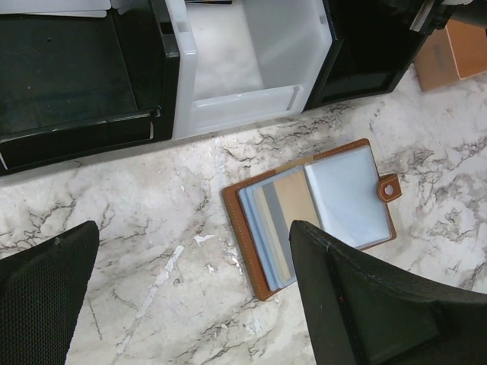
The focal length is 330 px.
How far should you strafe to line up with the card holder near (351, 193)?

5.5 inches to the right

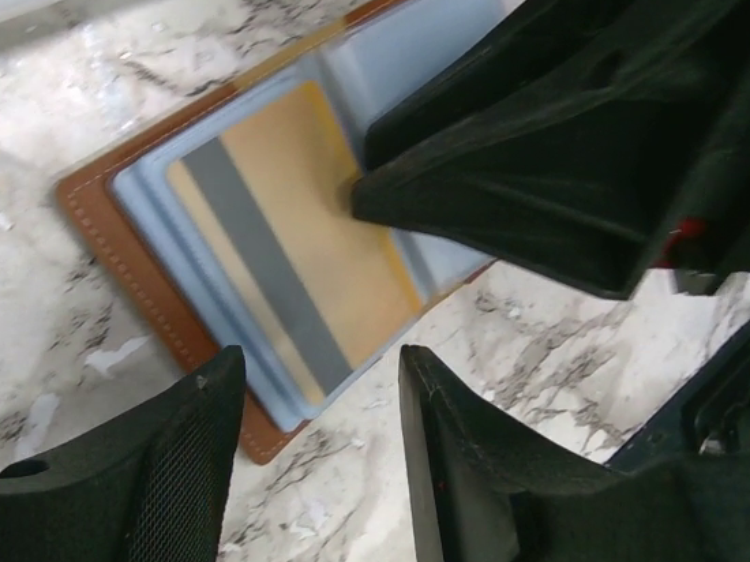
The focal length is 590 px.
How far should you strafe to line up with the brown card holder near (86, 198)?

2.3 inches to the left

